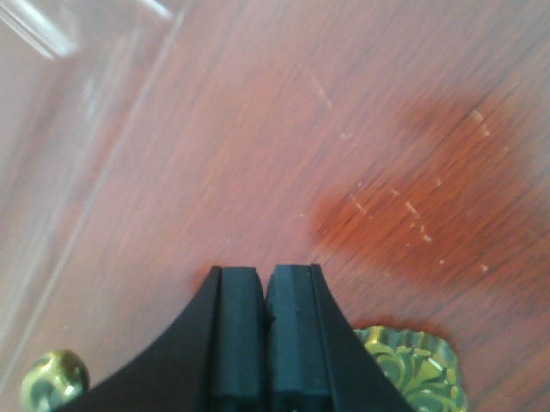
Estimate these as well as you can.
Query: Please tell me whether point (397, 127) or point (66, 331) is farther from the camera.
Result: point (66, 331)
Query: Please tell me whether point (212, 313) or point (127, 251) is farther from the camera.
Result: point (127, 251)
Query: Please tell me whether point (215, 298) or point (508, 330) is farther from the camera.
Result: point (508, 330)
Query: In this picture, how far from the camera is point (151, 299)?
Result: approx. 0.231 m
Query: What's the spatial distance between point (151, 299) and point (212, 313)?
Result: approx. 0.155 m
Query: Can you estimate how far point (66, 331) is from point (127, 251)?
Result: approx. 0.073 m
